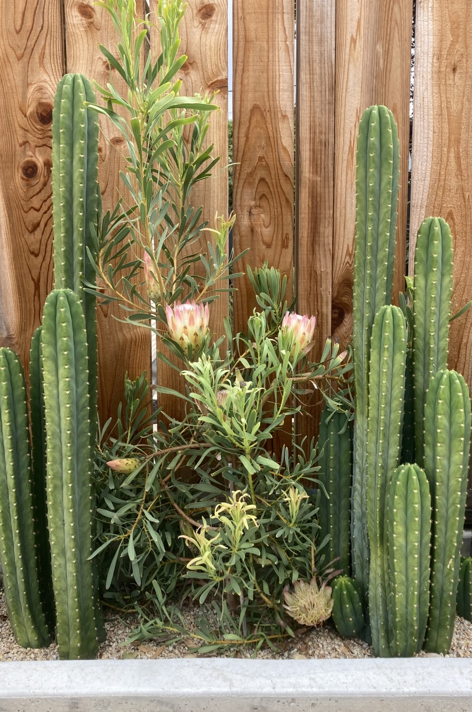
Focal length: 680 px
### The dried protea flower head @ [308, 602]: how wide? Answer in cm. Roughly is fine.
10 centimetres

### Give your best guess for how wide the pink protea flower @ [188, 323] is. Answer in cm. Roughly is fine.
9 centimetres

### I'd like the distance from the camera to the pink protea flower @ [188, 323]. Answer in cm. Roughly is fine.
131 centimetres

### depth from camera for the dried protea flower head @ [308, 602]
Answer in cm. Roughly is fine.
138 centimetres

